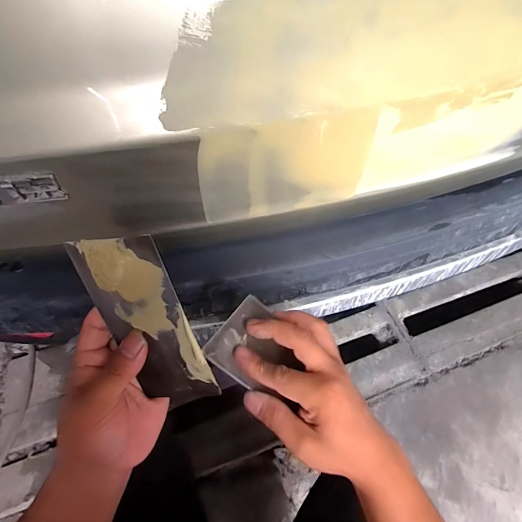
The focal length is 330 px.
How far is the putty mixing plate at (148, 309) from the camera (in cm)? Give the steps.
Edges: (105, 238), (187, 403)
Real size ≈ 13.1 cm
Size in pixels = sqrt((187 - 105)^2 + (403 - 238)^2) = 184 px
Distance = focal length * real size / size in pixels = 330 * 13.1 / 184 = 23.5 cm
